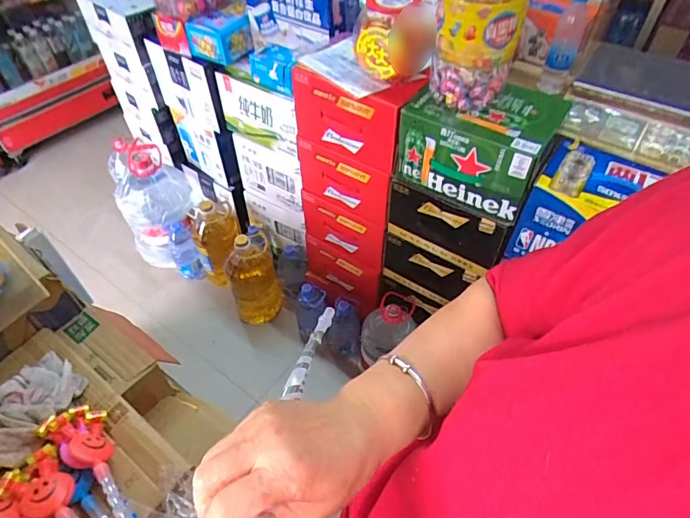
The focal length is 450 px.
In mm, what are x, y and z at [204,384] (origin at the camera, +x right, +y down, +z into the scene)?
(-448, 401, 1451)

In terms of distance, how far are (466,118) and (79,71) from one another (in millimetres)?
2386

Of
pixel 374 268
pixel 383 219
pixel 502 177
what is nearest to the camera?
pixel 502 177

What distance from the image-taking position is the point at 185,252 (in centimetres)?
169.1

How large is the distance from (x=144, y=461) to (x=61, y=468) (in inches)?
4.12

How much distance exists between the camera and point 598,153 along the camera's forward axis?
904 mm

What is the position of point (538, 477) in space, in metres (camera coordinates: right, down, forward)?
(0.093, 0.105, 0.218)

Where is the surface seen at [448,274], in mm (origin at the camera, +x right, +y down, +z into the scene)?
(253, 39, 1112)

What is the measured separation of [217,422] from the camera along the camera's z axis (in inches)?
29.37

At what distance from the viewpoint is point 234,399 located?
144.8 centimetres

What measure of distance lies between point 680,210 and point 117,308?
1827mm

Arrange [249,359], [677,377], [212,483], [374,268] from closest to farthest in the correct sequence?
[677,377] → [212,483] → [374,268] → [249,359]

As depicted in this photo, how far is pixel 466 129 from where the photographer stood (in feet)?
2.773

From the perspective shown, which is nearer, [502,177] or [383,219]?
[502,177]

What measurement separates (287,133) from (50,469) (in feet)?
3.115

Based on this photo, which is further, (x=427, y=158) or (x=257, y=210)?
(x=257, y=210)

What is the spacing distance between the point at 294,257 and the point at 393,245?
1.571 ft

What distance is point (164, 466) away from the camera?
24.51 inches

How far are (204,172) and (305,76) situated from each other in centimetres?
79.0

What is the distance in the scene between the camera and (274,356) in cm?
154.2

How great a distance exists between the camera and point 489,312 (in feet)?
1.256

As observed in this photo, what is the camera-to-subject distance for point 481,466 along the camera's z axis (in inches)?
9.67
